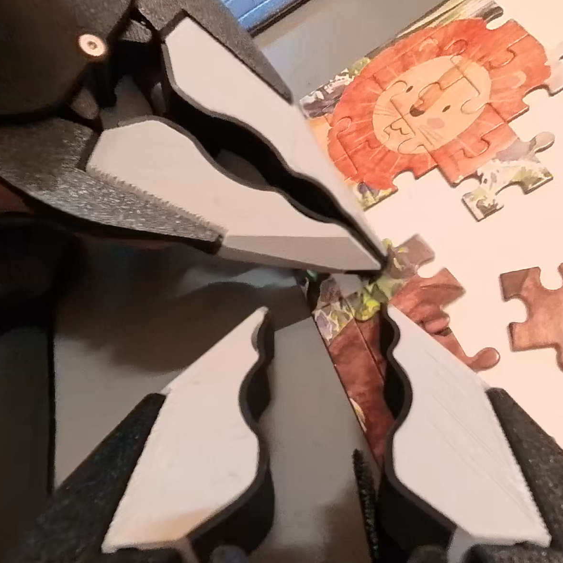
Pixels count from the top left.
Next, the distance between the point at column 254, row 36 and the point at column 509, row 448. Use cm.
About 28.1 cm, straight-line.

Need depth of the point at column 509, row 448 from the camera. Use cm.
6.7 cm, roughly.

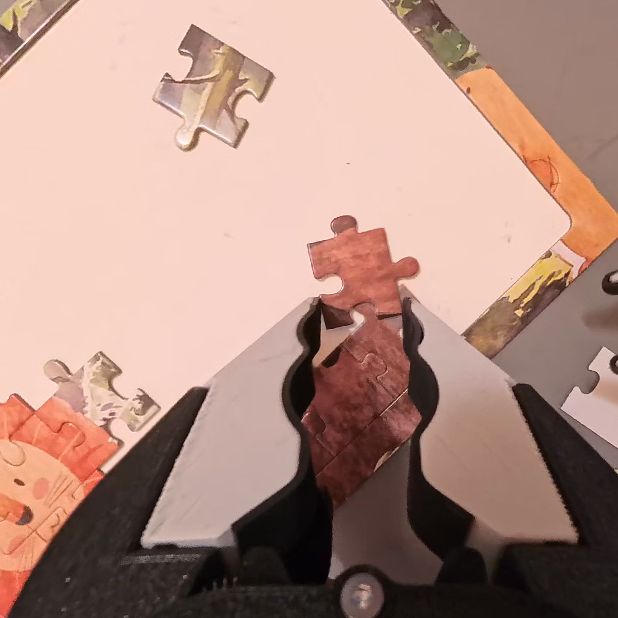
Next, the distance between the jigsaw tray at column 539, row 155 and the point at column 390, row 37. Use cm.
About 7.3 cm, straight-line.

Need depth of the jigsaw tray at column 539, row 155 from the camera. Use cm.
15.0 cm, roughly.

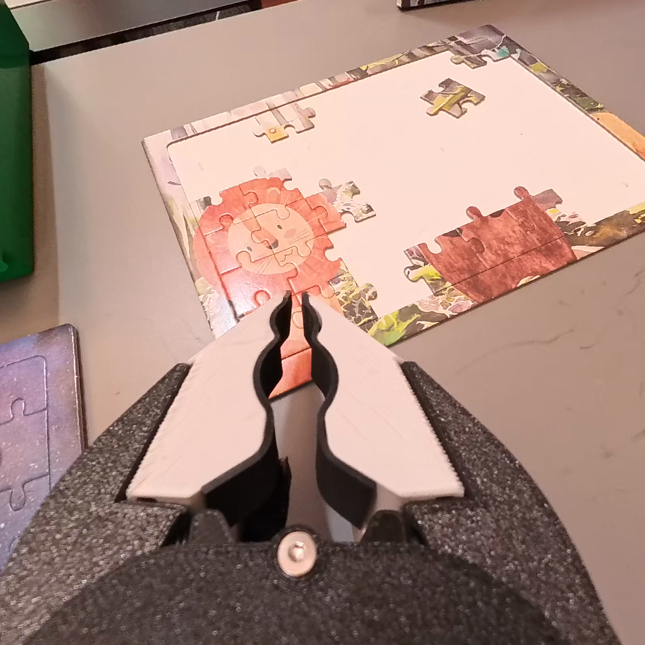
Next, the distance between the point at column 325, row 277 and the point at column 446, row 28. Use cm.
About 26.8 cm, straight-line.

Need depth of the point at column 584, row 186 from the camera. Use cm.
22.5 cm, roughly.

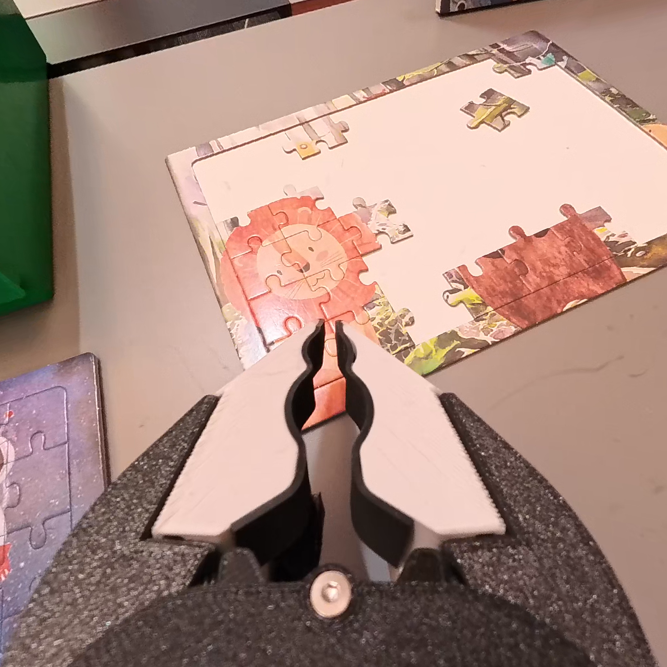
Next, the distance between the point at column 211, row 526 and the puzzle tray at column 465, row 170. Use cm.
About 24.5 cm, straight-line.

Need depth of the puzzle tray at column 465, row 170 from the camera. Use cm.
23.6 cm, roughly.

